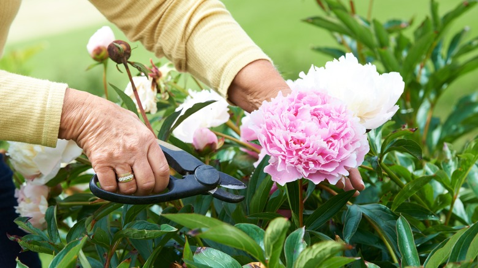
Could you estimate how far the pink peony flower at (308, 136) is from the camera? It's about 103 centimetres away.
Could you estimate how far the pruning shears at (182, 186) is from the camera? It's about 108 centimetres away.
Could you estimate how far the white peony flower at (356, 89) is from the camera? It's about 108 centimetres away.
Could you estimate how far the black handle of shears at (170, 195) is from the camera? It's about 108 centimetres away.
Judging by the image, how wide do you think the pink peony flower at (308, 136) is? It's about 15 centimetres across.
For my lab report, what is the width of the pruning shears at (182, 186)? That'd be about 7 centimetres.
